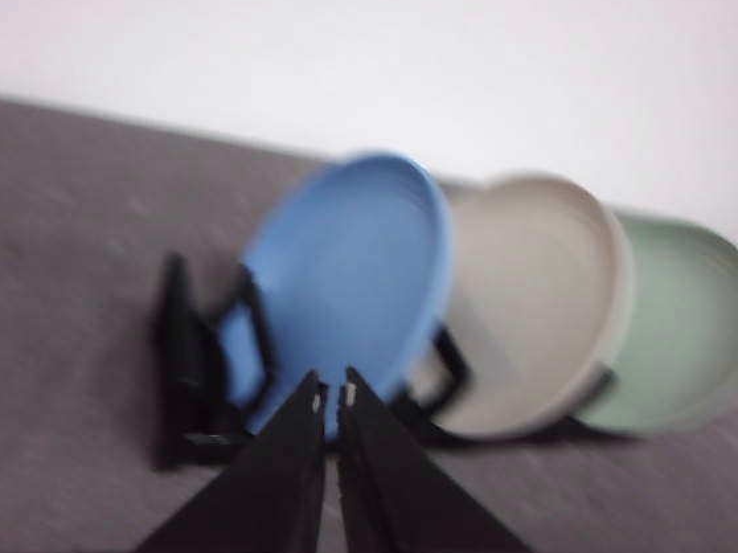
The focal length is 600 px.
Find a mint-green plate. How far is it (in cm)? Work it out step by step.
Pixel: (677, 326)
Endpoints: (647, 436), (694, 225)
Span in the image = sqrt((694 - 647)^2 + (436 - 225)^2) = 216 px
Physical span ≈ 18.4 cm
Distance = focal length * physical span / span in the image = 600 * 18.4 / 216 = 51.1 cm
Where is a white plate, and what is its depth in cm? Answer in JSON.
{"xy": [540, 303], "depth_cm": 44.2}
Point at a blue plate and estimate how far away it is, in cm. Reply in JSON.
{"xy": [353, 277], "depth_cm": 40.8}
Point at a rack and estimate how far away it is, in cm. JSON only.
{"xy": [189, 363], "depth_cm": 37.1}
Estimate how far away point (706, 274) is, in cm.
50.4
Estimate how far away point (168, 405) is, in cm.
37.4
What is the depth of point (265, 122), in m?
0.78
